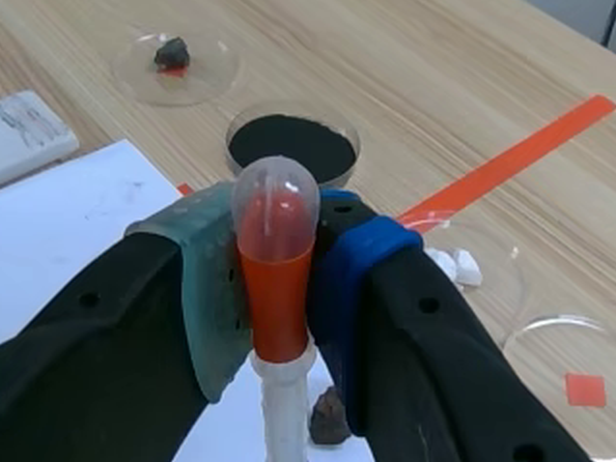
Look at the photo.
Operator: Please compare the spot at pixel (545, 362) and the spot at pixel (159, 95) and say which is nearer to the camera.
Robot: The spot at pixel (545, 362).
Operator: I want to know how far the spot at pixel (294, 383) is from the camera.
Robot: 120 millimeters.
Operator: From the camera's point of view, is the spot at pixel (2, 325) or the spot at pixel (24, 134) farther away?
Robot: The spot at pixel (24, 134).
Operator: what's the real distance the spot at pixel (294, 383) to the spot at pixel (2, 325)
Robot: 329 millimeters.
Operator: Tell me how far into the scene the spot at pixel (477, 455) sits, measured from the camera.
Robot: 65 millimeters.
